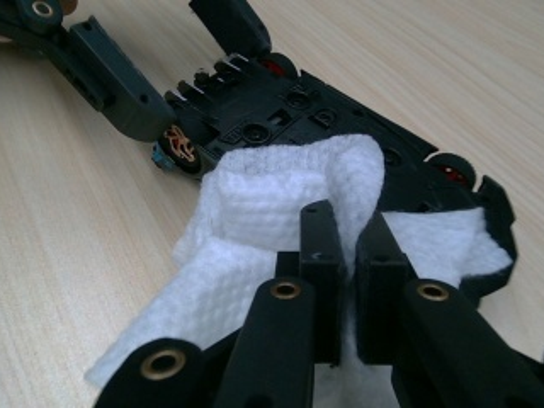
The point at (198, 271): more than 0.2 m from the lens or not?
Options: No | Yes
No

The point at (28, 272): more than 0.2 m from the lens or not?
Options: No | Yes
No

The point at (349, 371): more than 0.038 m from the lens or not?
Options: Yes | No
Yes

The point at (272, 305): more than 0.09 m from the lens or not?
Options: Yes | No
No

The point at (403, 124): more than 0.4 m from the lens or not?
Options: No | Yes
No

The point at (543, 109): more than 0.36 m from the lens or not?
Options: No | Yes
No

